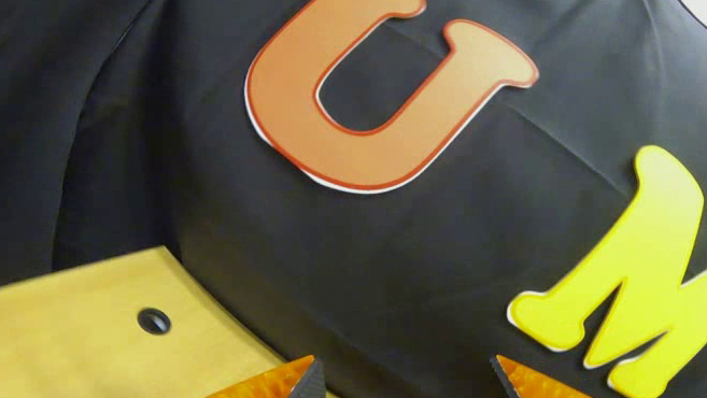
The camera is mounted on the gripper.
need distance point x=177, y=161 to point x=698, y=194
A: 74.5cm
B: 114.5cm
C: 270.8cm
D: 176.1cm
Answer: A
Estimate the depth separation of point x=177, y=161 relative to point x=698, y=194.
A: 7.7cm
B: 12.1cm
C: 19.2cm
D: 4.8cm
Answer: C
What's the range from the camera to point x=337, y=67?
A: 20.7cm
B: 10.7cm
C: 40.1cm
Answer: C
Distance of point x=587, y=313 from the lens?
A: 6.8cm
B: 70.2cm
C: 14.8cm
D: 32.3cm
Answer: D
Based on this photo, what's the distance between point x=587, y=313 and point x=495, y=105?
A: 46.8cm
B: 30.8cm
C: 71.3cm
D: 20.2cm
Answer: B
How far does point x=309, y=164 lie from the point of view of this shot?
A: 57.6cm
B: 41.0cm
Answer: B
Need depth of point x=495, y=105 from the camera.
A: 35.9cm
B: 52.1cm
Answer: A
